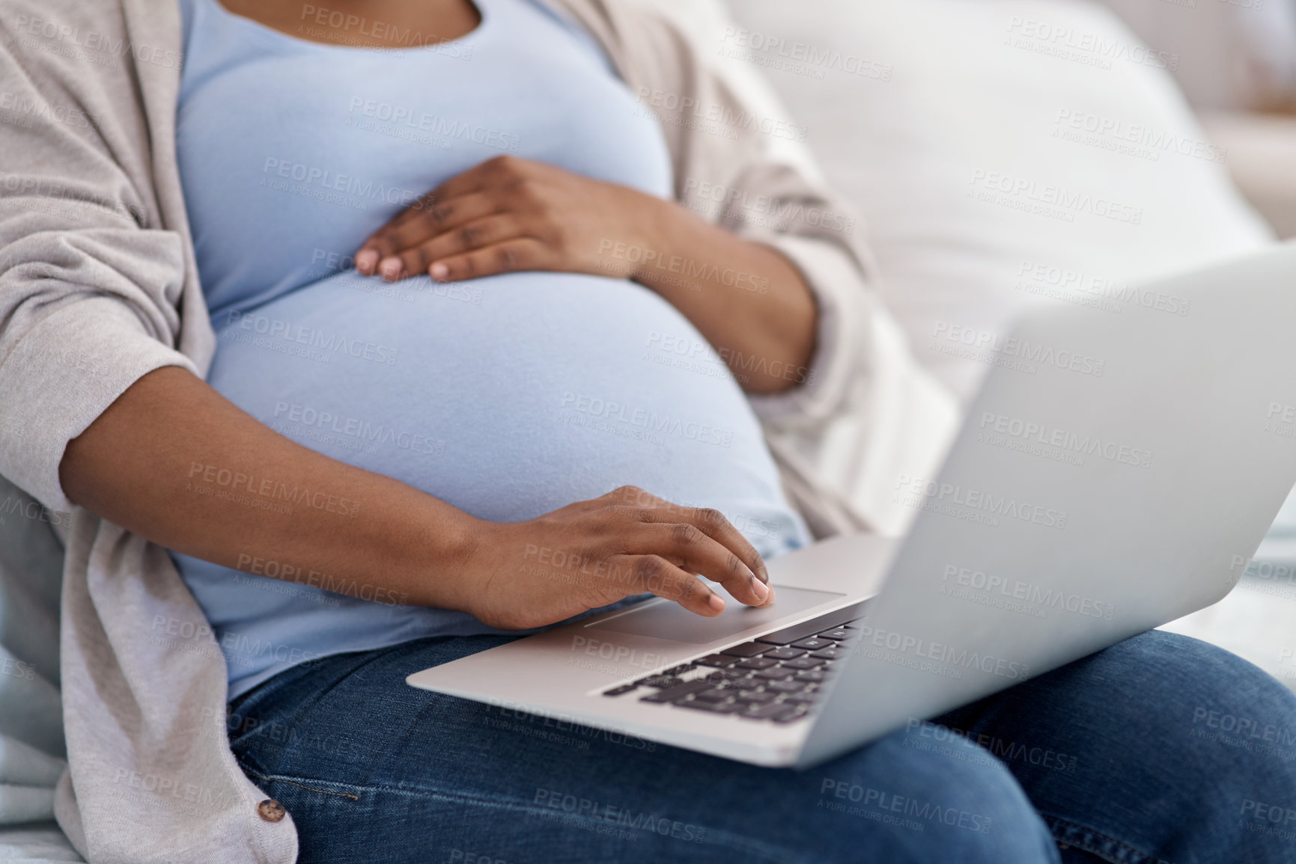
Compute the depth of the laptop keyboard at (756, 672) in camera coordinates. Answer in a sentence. From the lens, the laptop keyboard at (756, 672) is about 880 millimeters away.
